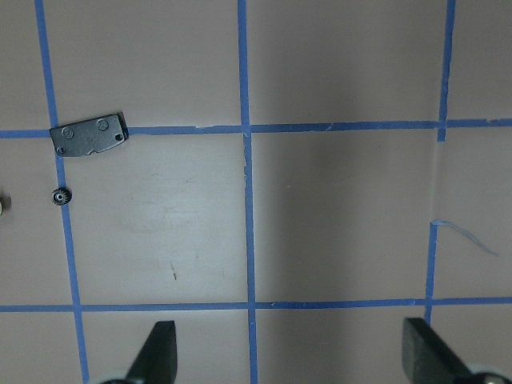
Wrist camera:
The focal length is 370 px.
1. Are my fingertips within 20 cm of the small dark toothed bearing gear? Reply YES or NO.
NO
